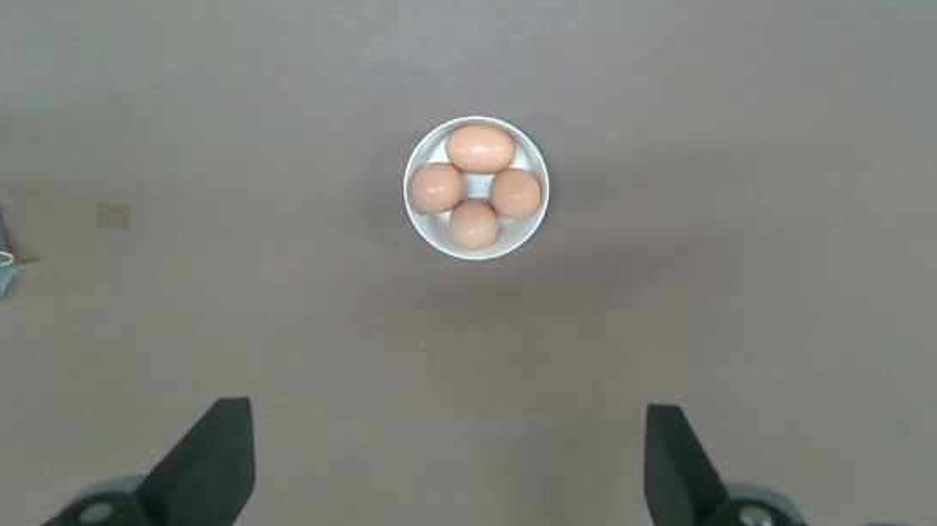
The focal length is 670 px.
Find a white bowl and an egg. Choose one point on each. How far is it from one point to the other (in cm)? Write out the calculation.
White bowl: pixel (432, 228), depth: about 56.0 cm
Egg: pixel (478, 147), depth: about 54.5 cm
Gap across the image: about 7.8 cm
Depth gap = 56.0 - 54.5 = 1.5 cm
Distance = sqrt(gap across the image^2 + depth gap^2) = sqrt(7.8^2 + 1.5^2) = 7.9 cm
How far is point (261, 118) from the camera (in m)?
0.58
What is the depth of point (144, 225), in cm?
60.0
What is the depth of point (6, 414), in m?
0.63
